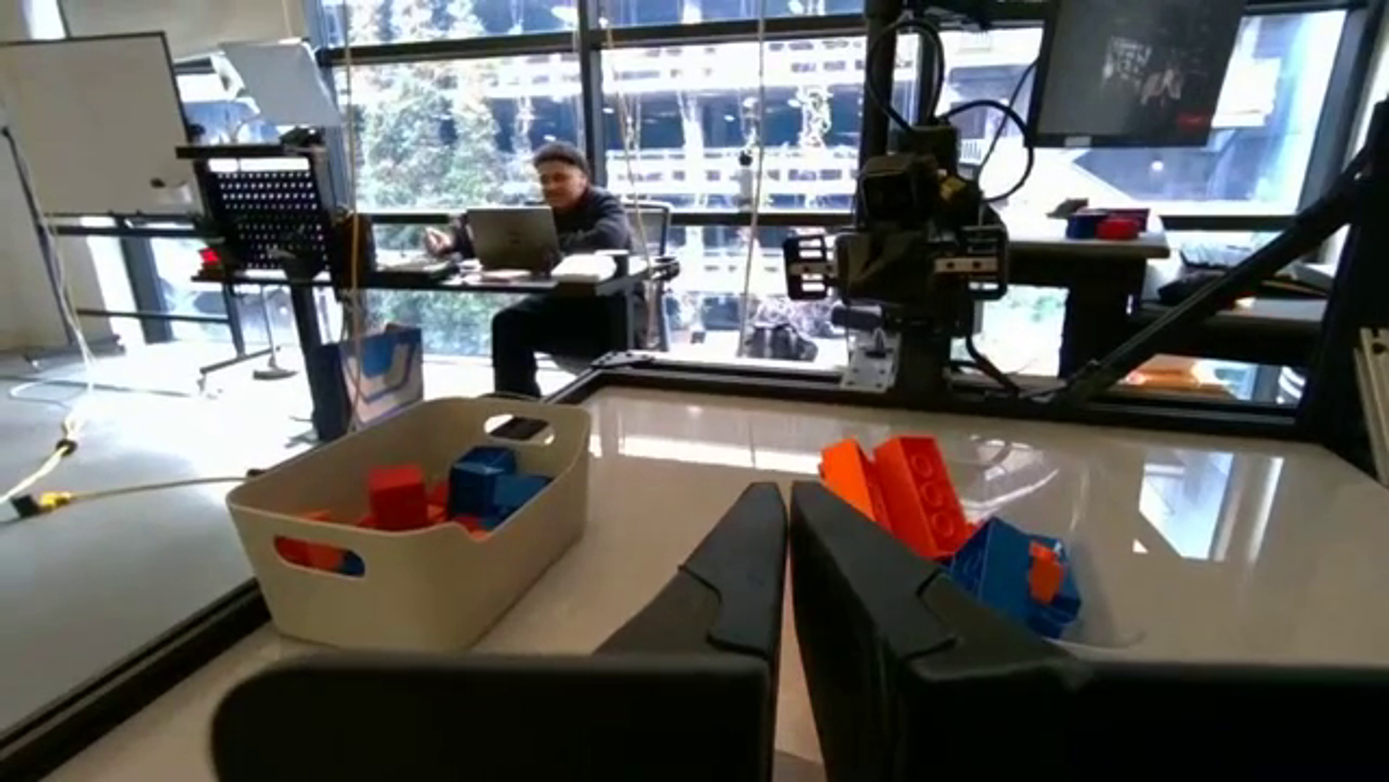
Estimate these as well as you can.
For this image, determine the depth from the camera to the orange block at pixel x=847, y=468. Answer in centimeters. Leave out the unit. 34.6
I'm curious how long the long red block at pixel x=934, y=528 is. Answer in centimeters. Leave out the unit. 6.1
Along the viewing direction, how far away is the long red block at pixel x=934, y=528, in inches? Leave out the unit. 13.4
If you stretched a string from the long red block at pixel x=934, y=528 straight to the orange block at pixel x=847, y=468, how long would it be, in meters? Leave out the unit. 0.051
